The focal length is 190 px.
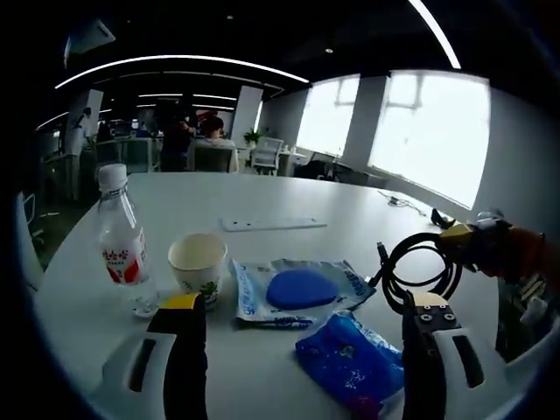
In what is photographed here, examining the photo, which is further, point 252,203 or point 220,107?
point 220,107

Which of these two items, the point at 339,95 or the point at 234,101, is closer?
the point at 339,95

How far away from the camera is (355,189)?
1206 millimetres

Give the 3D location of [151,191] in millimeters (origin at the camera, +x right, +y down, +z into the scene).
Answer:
(-505, -83, 487)

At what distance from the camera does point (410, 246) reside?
7.69 inches

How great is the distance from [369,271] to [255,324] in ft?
0.844

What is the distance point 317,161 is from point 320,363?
2742mm

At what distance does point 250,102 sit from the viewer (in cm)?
466.6

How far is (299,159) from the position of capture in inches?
129.27

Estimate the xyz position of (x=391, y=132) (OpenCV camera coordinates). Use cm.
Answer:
(140.2, -124.7, 234.0)

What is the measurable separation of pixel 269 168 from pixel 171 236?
3.089 meters

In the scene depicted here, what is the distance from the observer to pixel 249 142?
10.756 feet

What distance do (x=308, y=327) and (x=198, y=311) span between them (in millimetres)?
172

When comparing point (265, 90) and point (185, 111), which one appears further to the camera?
point (265, 90)

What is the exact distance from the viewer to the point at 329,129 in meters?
3.461

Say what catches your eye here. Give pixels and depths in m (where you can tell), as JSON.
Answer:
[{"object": "white table", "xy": [289, 196], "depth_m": 0.725}, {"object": "coiled black cable", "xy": [420, 268]}, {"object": "clear water bottle", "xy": [121, 245]}, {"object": "thin cable", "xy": [404, 204]}, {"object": "paper cup", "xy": [198, 264]}, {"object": "crinkled blue bag", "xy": [351, 362], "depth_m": 0.147}]

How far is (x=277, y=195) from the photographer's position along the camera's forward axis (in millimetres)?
702

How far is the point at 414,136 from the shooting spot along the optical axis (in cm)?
202.9
